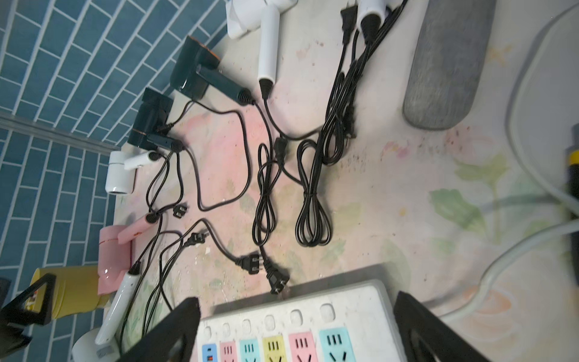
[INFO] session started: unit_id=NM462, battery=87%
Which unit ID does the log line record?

The log line records the unit ID NM462.

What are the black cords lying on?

A pale floral-patterned surface

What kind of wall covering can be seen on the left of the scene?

Blue rectangular tiles

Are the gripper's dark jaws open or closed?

The gripper is open, with a gap between its jaws.

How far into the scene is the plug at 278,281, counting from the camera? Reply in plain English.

Looks like 278 mm.

